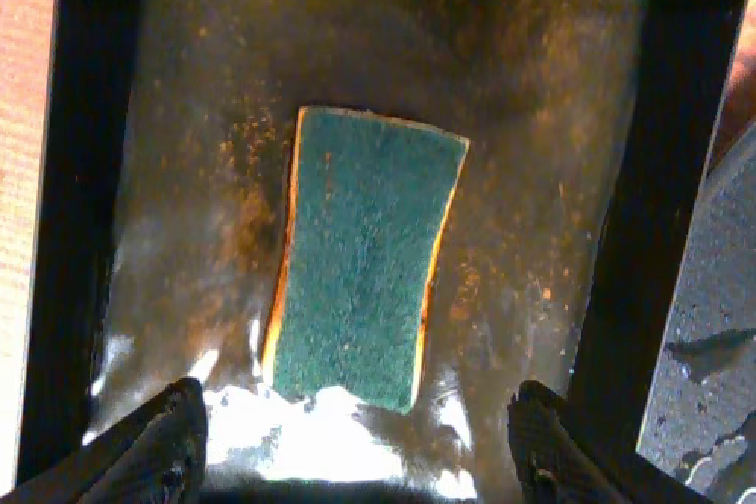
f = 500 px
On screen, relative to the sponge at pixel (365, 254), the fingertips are lower.
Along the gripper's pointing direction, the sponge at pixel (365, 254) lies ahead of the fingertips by 6.0 cm.
